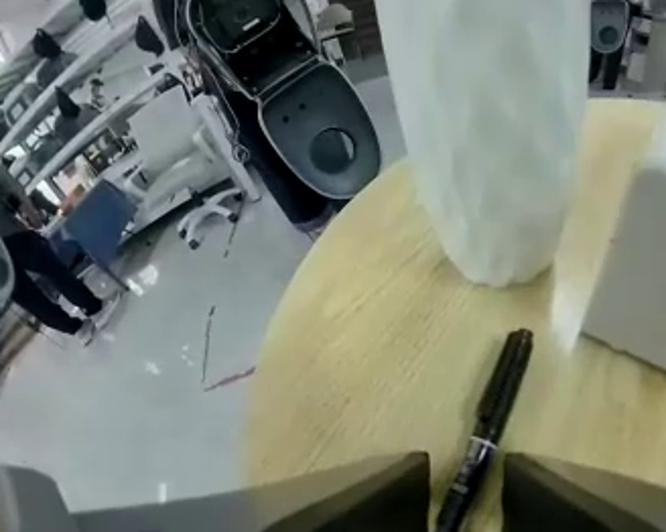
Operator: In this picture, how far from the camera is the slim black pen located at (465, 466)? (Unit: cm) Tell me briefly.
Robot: The slim black pen located at (465, 466) has a depth from the camera of 8.6 centimeters.
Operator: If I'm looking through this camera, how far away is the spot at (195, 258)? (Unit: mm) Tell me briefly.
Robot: Measured from the camera, the spot at (195, 258) is 2180 millimeters away.
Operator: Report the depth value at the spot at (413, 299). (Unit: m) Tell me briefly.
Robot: From the lens, the spot at (413, 299) is about 0.153 meters away.
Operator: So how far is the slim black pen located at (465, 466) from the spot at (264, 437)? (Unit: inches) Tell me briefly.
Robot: Straight-line distance, the slim black pen located at (465, 466) to the spot at (264, 437): 3.6 inches.
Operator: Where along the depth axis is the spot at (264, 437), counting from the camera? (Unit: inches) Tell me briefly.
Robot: The distance between the lens and the spot at (264, 437) is 5.4 inches.
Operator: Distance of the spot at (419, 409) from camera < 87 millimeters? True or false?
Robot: false
